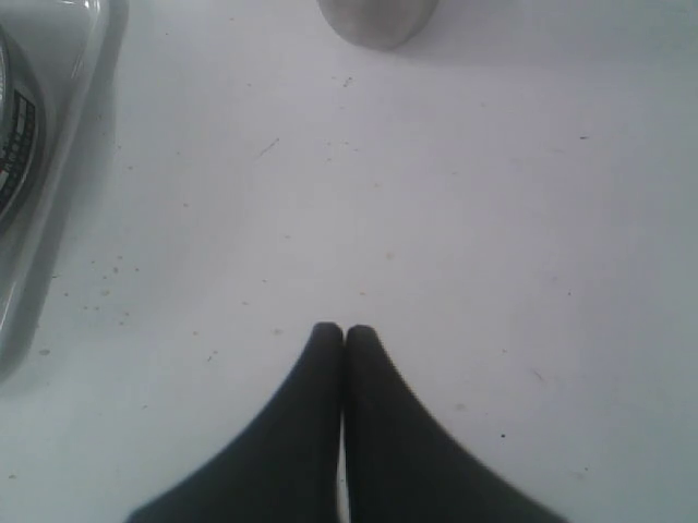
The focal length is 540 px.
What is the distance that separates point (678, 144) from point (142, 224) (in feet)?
0.977

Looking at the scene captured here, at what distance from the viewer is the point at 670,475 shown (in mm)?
249

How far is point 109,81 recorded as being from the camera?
333mm

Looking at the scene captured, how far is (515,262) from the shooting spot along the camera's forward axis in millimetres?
282

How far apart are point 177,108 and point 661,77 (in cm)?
27.9

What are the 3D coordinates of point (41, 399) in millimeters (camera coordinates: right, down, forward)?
(-159, 82, 282)

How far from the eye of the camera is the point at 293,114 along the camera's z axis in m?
0.317

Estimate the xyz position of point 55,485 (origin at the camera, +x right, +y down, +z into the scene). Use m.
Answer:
(-0.146, 0.121, 0.270)

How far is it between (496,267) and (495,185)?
46mm

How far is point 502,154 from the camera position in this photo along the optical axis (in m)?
0.300

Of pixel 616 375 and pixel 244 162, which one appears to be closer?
pixel 616 375

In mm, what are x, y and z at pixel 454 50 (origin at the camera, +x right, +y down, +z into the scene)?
(63, -113, 321)

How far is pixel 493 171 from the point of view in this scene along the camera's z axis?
0.976 ft

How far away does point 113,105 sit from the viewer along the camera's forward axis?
1.076ft

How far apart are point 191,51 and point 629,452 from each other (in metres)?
0.324

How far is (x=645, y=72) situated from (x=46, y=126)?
1.143 ft

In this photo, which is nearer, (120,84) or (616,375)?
(616,375)

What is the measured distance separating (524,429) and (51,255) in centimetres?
26.7

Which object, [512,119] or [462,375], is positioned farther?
[512,119]

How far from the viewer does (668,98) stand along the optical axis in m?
0.301

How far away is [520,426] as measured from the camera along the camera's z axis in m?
0.260
